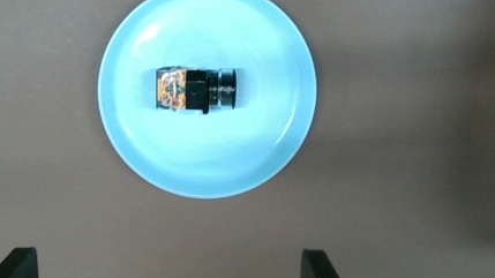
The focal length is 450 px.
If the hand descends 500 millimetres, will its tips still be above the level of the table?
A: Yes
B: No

B: No

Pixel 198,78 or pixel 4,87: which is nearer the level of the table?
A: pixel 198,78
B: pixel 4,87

B: pixel 4,87

